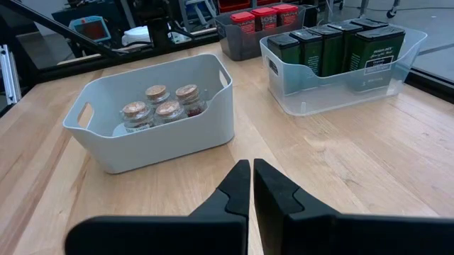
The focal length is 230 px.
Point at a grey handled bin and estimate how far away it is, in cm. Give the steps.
Location: (125, 151)
Edges: (73, 135), (232, 91)
Apparent size = sqrt((232 - 73)^2 + (135 - 91)^2) = 165 px
Physical size: about 18.0 cm
Depth = focal length * physical size / apparent size = 230 * 18.0 / 165 = 25.1 cm
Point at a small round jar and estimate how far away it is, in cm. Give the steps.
Location: (194, 105)
Edges: (182, 104), (198, 95)
Apparent size = sqrt((198 - 182)^2 + (104 - 95)^2) = 18 px
Physical size: about 2.3 cm
Depth = focal length * physical size / apparent size = 230 * 2.3 / 18 = 29.4 cm
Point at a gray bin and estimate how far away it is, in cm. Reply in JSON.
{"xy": [240, 43], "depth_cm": 50.8}
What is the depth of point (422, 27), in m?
2.678
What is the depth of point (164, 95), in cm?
31.4
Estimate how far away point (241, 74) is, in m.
0.469
